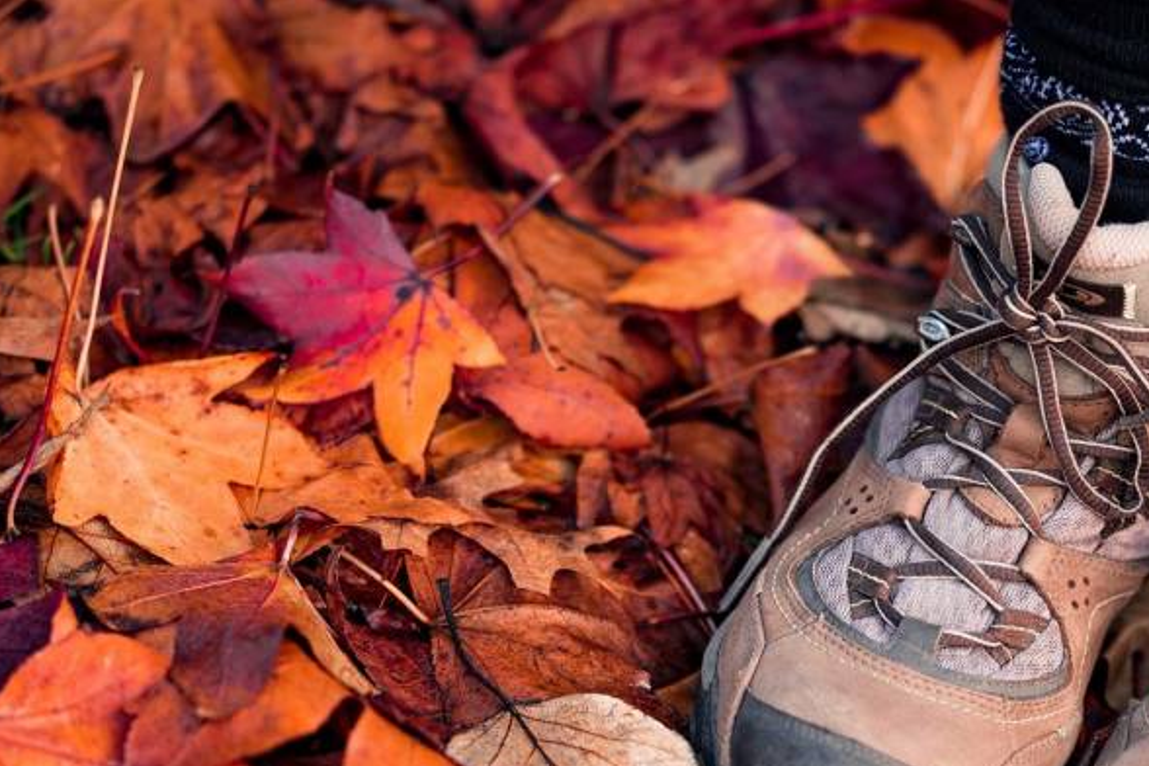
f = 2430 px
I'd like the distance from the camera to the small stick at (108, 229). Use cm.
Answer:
It's 74.8 cm away.
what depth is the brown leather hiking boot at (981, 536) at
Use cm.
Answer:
Roughly 72.2 cm.
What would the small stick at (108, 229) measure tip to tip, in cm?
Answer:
close to 10.2 cm
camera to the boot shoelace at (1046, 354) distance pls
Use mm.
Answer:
Approximately 715 mm.
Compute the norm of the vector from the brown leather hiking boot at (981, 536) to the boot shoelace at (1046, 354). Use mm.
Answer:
Roughly 57 mm in a straight line.
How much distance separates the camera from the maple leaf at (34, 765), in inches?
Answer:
25.5 in, roughly.
